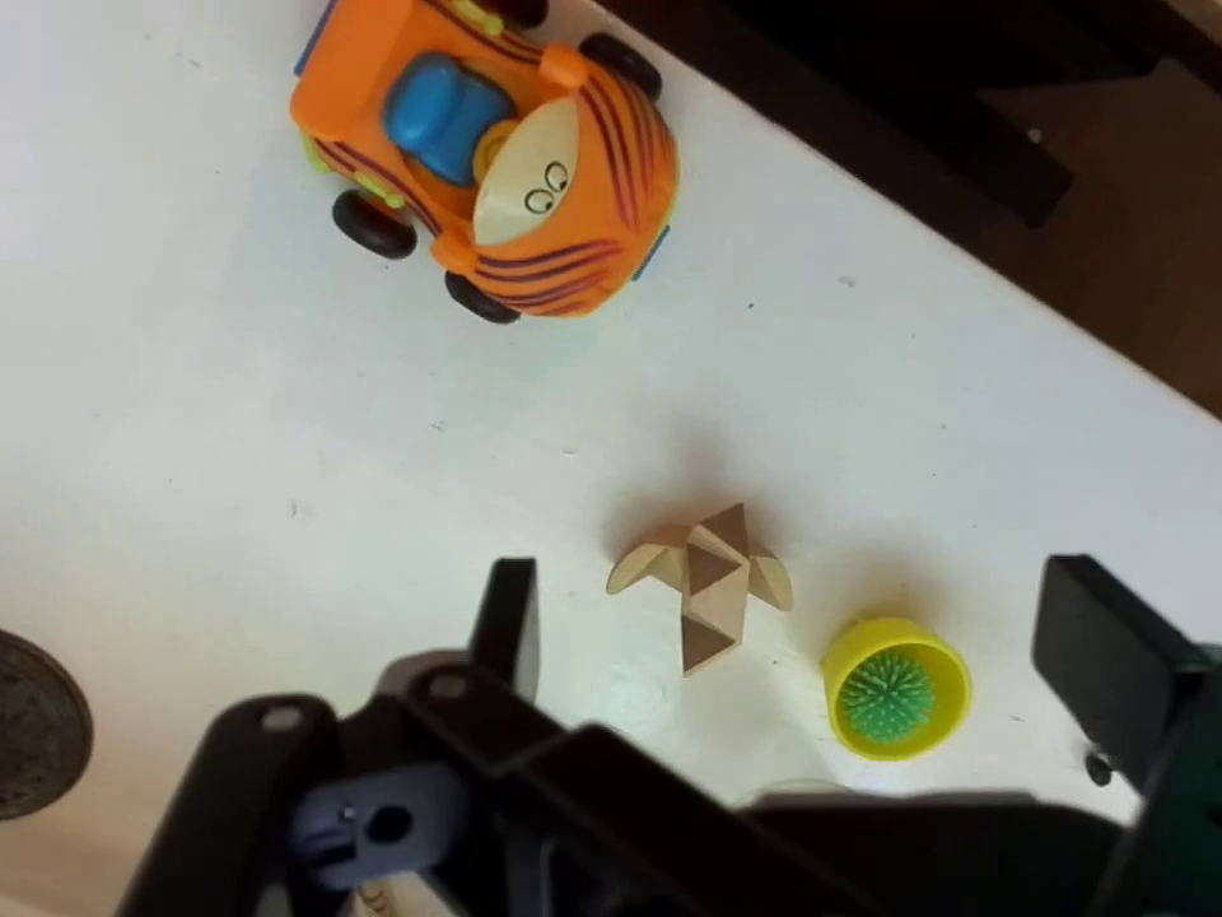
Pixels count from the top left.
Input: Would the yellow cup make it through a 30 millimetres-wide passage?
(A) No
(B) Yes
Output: (A)
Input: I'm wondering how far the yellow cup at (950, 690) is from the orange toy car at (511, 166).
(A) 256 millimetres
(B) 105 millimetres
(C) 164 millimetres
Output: (A)
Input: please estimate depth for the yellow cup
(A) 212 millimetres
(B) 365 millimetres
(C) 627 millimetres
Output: (B)
